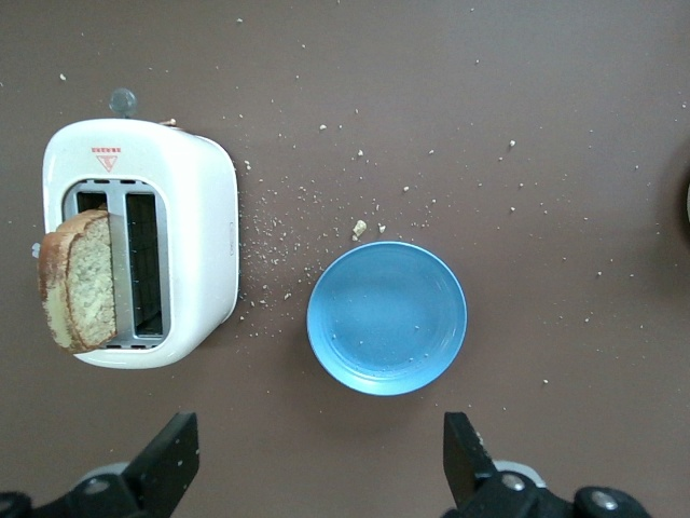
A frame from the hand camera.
Query: Measuring sideways from the toaster, which edge of the frame, left or right, could a ruler reach only in the longest distance?
Result: right
Query: The toaster sits toward which compass direction, west or east, if this photo was taken with the camera level and looking north?
Result: west
